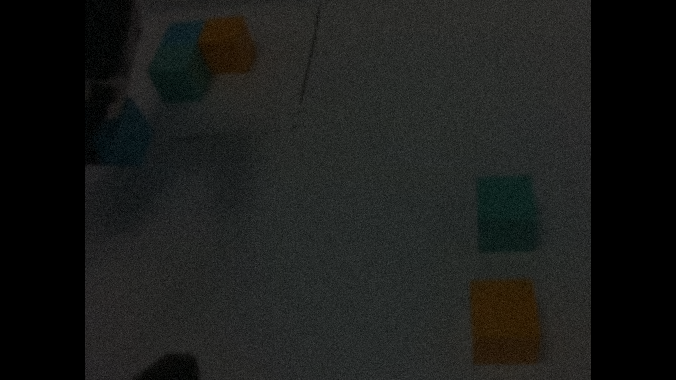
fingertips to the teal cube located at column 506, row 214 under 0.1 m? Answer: no
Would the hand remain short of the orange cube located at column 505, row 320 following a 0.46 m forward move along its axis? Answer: no
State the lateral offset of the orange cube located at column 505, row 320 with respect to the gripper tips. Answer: 0.07 m right
